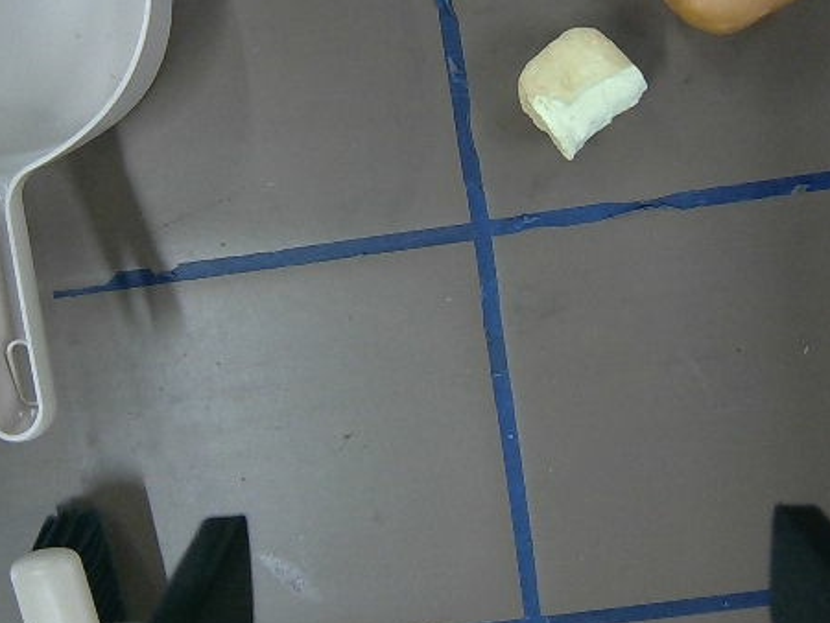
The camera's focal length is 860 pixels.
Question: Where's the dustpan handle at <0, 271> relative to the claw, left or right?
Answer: left

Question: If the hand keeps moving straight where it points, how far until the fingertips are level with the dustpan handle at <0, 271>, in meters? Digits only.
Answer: 0.264

